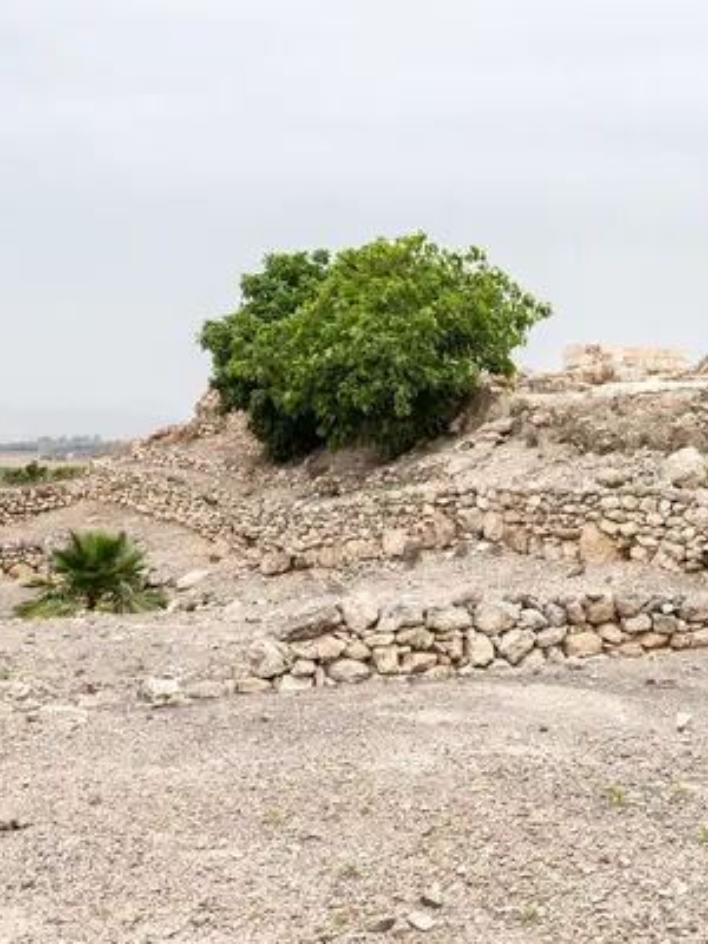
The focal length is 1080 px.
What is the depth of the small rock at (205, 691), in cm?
839.8
